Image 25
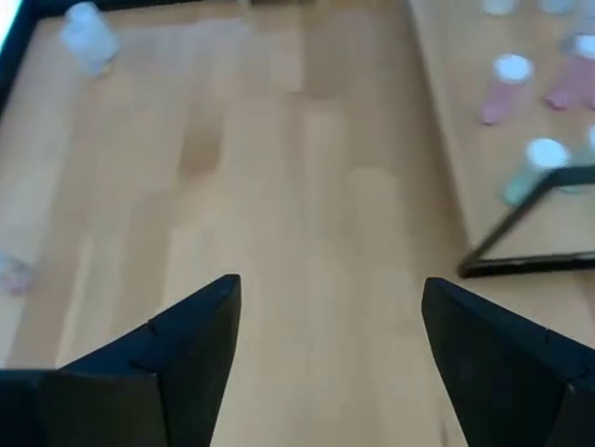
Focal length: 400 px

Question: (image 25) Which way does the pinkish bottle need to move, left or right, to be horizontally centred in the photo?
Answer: left

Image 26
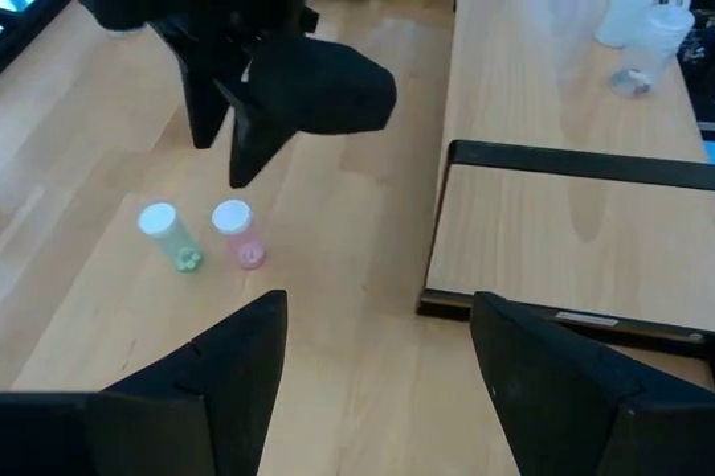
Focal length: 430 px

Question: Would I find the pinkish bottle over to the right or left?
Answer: left

